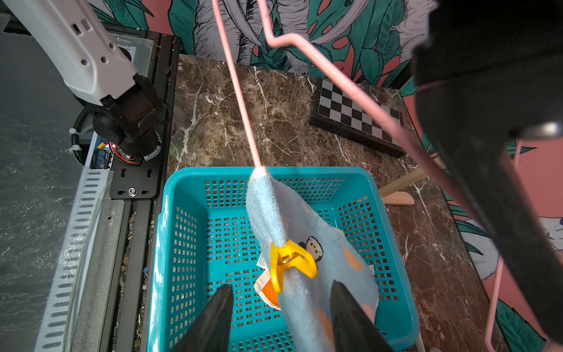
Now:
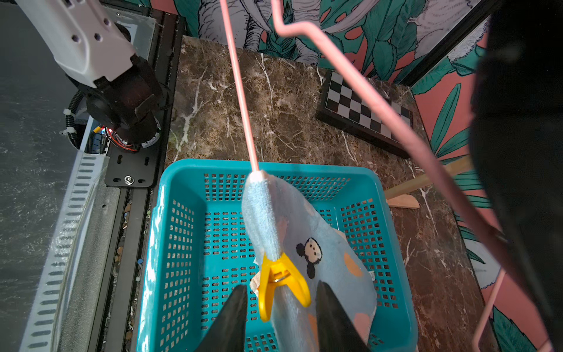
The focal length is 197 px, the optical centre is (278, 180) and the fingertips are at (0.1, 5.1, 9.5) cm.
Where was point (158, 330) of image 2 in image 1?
[167, 332]
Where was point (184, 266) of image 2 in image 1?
[189, 271]
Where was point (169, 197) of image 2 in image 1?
[173, 204]
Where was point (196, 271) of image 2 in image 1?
[200, 276]
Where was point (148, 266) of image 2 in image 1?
[155, 271]
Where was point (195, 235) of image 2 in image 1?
[198, 241]
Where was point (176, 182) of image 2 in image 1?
[178, 190]
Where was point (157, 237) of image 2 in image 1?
[163, 242]
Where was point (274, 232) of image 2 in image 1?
[279, 220]
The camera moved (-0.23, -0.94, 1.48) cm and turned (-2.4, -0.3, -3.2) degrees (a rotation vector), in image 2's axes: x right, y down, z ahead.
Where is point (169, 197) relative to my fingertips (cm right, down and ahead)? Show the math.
Match in image 1: (173, 204)
Lens distortion: small
With the camera's turn undone = (173, 204) rotated by (2.4, 0.3, 3.2) degrees = (174, 190)
Parallax in y = 190 − 197 = -7 px, too small to triangulate
Estimated depth ≈ 24.9 cm
Right of the camera ≈ -13.8 cm
Down from the camera ≈ 1.9 cm
From the fingertips = (right, down, depth) − fingertips = (-13.8, 1.9, 24.9) − (0.1, 5.1, 9.5) = (-13.9, -3.2, 15.4) cm
If I closed now, would that point be between the fingertips? no
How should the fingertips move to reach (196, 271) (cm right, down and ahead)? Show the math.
Match in image 1: (200, 276)
Lens distortion: small
With the camera's turn undone = (200, 276) rotated by (2.4, 0.3, 3.2) degrees = (198, 261)
Parallax in y = 261 − 271 = -10 px
Pixels from centre = 261 − 180 = 81 px
Depth = (focal length × move down − pixels from centre × move ahead) / parallax = (197 × (-0.94) − 81 × 1.48) / (-10) = (-185.18 − 119.88) / (-10) = -305.06 / (-10) = 30.5 cm
Right of the camera ≈ -12.8 cm
Down from the camera ≈ 13.1 cm
From the fingertips = (right, down, depth) − fingertips = (-12.8, 13.1, 30.5) − (0.1, 5.1, 9.5) = (-12.9, 8.0, 21.0) cm
If I closed now, would that point be between the fingertips? no
